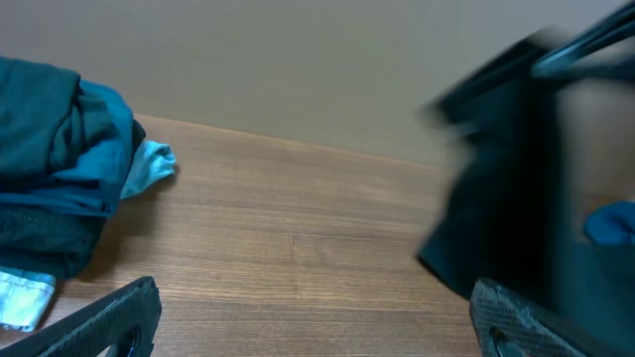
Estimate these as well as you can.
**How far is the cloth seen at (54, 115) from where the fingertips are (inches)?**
11.9 in

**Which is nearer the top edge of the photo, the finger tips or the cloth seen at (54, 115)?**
the cloth seen at (54, 115)

